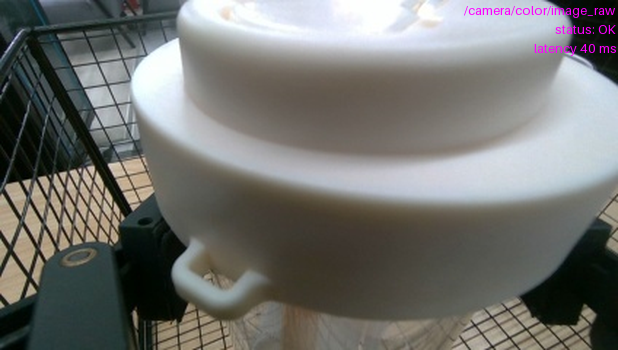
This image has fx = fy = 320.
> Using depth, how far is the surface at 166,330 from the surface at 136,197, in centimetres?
14.5 centimeters.
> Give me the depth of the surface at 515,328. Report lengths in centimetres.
19.7 centimeters.
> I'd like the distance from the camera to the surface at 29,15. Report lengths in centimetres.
121.4 centimeters.
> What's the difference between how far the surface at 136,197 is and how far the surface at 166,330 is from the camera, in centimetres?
9.8 centimeters.
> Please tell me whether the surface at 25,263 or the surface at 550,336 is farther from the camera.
The surface at 25,263.
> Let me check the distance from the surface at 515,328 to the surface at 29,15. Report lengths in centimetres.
173.2 centimeters.
